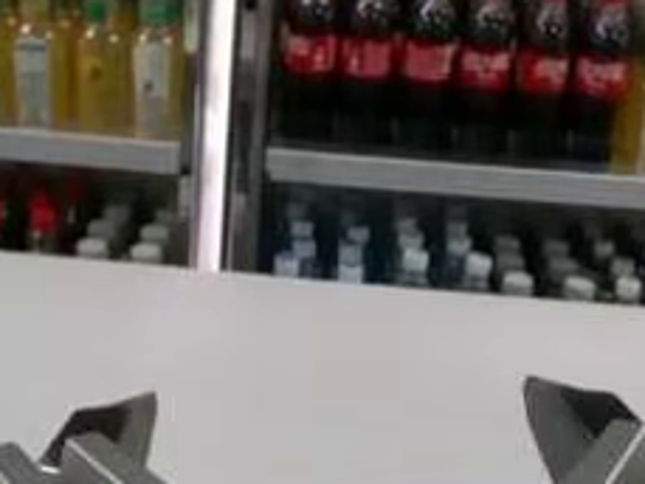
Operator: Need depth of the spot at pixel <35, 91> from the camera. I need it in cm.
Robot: 113.2cm
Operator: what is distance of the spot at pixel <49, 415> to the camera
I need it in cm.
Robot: 46.5cm
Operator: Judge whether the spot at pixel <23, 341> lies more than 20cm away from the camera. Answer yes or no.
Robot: yes
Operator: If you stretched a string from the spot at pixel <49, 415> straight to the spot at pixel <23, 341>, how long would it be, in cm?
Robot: 7.8cm
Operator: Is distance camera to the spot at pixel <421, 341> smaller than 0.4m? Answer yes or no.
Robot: no
